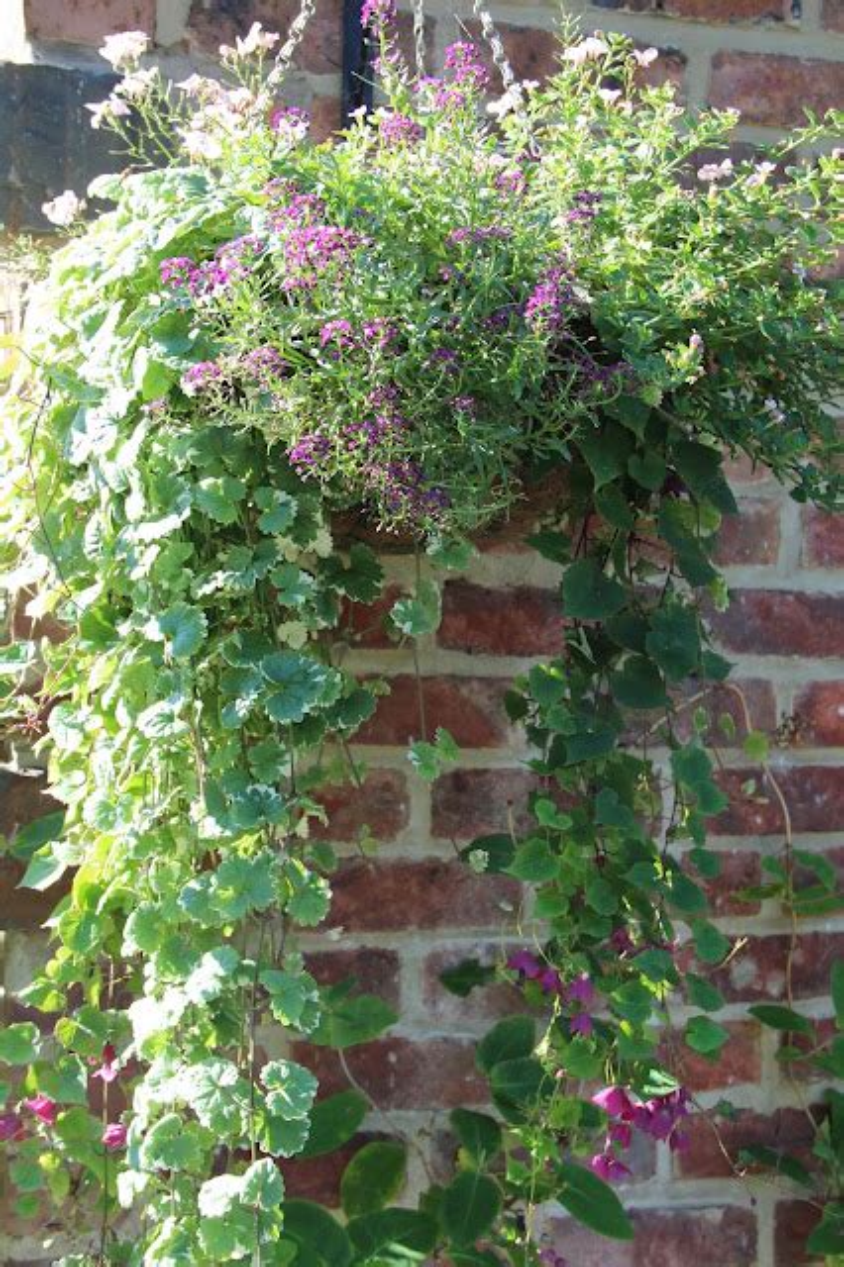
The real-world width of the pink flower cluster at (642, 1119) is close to 0.1 meters.
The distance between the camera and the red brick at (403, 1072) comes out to 2.2 meters.
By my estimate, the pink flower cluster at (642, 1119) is 2.1 meters from the camera.
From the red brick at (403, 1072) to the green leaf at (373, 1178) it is 0.1 meters.
